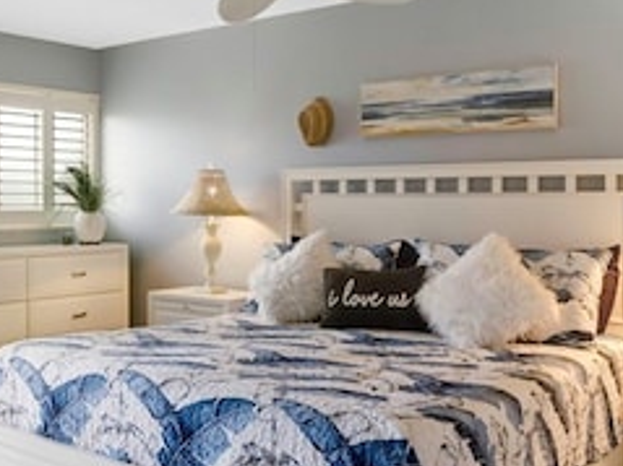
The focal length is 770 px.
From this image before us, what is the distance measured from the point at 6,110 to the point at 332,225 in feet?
8.45

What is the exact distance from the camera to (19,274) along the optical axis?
16.2 feet

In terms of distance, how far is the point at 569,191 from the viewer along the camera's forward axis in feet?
12.8

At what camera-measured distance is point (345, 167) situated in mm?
4662

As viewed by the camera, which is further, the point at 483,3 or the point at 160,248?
the point at 160,248

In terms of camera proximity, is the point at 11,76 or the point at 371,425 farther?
the point at 11,76

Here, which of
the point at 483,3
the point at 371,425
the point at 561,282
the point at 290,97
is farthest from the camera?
the point at 290,97

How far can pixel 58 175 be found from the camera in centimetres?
580

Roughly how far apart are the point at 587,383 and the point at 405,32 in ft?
7.57

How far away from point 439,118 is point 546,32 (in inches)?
27.8

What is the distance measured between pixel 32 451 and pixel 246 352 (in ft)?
2.79

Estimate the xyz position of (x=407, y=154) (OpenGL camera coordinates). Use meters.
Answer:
(0.55, 0.46, -4.49)

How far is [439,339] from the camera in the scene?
331 cm

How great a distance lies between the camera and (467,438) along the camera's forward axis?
7.24ft

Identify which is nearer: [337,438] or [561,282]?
[337,438]

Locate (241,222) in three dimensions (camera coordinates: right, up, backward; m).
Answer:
(-0.48, 0.08, -5.19)

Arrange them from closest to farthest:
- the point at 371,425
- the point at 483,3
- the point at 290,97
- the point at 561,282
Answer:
the point at 371,425 → the point at 561,282 → the point at 483,3 → the point at 290,97

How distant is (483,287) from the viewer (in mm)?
3237

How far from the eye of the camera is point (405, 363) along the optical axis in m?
2.84

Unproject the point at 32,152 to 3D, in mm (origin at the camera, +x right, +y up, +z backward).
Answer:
(-2073, 602, -5607)

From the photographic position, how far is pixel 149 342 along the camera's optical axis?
3104 mm

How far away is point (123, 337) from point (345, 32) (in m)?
2.39

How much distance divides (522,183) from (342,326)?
1.27 m
